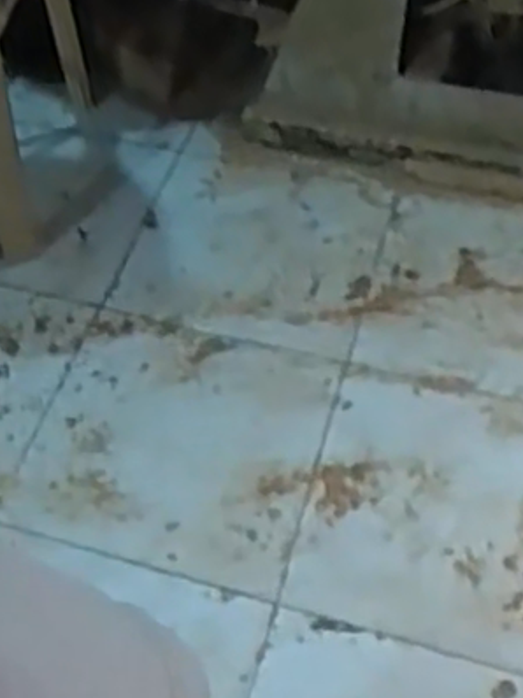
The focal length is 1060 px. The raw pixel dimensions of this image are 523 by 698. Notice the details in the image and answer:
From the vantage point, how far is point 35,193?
1.323 m

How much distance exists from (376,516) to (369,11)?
61.1 cm

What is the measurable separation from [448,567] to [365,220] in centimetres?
48.1

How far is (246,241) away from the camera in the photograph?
52.65 inches

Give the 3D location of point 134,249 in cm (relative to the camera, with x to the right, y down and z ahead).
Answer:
(-16.1, -12.5, 133.6)

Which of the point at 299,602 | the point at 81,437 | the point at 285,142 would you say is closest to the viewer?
the point at 299,602

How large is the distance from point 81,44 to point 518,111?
2.011 ft

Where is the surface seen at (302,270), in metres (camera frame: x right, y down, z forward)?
(0.050, -0.096, 1.301)

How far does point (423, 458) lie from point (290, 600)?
8.36 inches

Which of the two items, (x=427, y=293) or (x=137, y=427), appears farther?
(x=427, y=293)

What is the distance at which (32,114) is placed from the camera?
1.476m

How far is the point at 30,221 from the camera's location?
133.4 centimetres

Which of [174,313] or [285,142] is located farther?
[285,142]

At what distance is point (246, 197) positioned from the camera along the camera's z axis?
1.396 metres

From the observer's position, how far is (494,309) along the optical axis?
4.143 feet

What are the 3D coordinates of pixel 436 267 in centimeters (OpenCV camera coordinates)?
(21.1, -10.0, 130.8)

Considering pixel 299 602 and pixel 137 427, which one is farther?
pixel 137 427

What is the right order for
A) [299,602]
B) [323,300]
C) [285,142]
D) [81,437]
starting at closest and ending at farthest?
[299,602] → [81,437] → [323,300] → [285,142]

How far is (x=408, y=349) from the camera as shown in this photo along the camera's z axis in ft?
4.011

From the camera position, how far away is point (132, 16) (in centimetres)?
150.5

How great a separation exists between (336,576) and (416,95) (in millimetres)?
622

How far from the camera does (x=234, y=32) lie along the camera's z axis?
1428 millimetres

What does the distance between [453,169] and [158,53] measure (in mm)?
460
